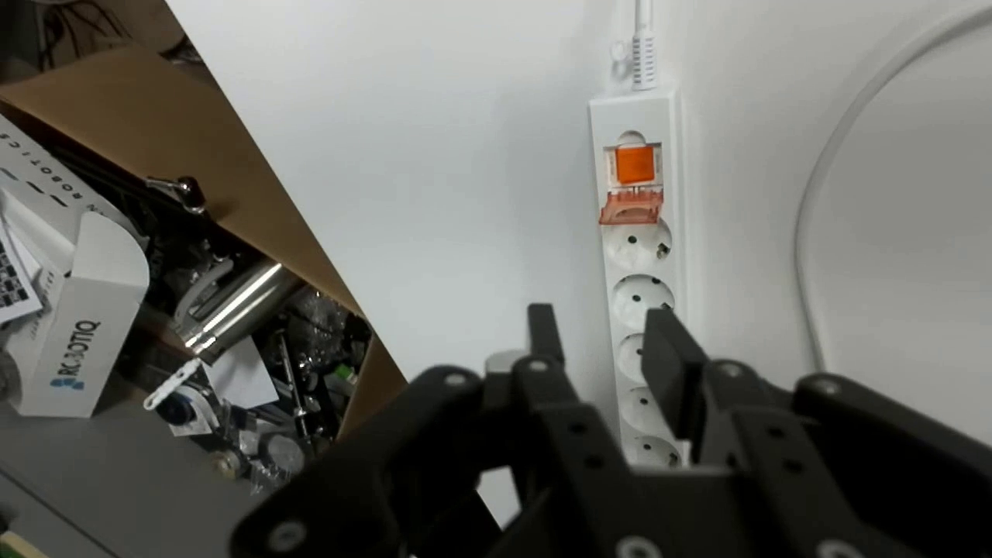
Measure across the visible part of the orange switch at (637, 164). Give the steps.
Physical size ≈ 2.2 cm
Endpoints: (616, 166), (654, 163)
Size in the image = √((654 − 616)² + (166 − 163)²) = 38 px
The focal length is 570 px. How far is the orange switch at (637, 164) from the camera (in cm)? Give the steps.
Distance = focal length × physical size ÷ size in the image = 570 × 2.2 ÷ 38 = 33.0 cm
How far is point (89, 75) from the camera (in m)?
0.974
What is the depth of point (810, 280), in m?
0.357
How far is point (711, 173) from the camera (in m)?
0.352
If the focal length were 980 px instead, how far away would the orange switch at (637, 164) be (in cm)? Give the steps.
Distance = focal length × physical size ÷ size in the image = 980 × 2.2 ÷ 38 = 56.7 cm
